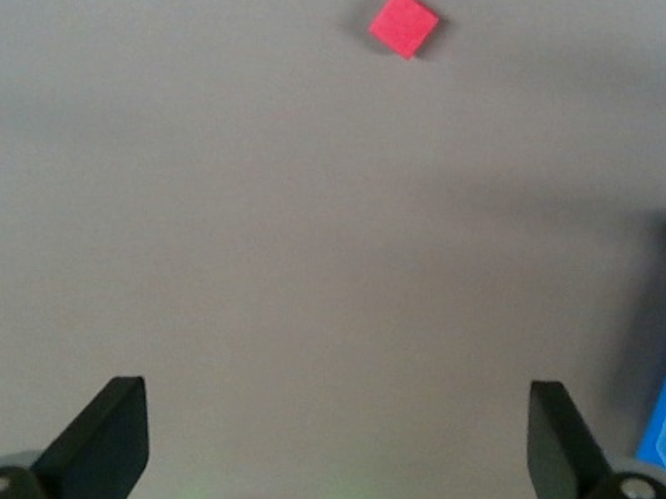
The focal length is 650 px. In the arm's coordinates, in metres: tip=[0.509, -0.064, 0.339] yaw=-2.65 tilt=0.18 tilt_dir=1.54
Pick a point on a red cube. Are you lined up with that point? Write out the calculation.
Red cube: at (405, 22)
Spot straight below the gripper: (404, 156)
Error right in the picture ≈ 0.004 m
Error up in the picture ≈ 0.094 m
Picture right, in the arm's axes = (cos(yaw), sin(yaw)) = (cos(-2.65), sin(-2.65)) = (-0.882, -0.472)
Picture up, in the arm's axes = (-sin(yaw), cos(yaw)) = (0.472, -0.882)
Move = error right × picture right + error up × picture up = 0.004 × (-0.882, -0.472) + 0.094 × (0.472, -0.882) = (0.041, -0.085) m
Target = tip + move = (0.509, -0.064) + (0.041, -0.085) = (0.550, -0.149) m
Length of the move = √(0.041² + (-0.085)²) = 0.094 m
Lined up (within 0.02 m)? 0.094 ≥ 0.02, so no
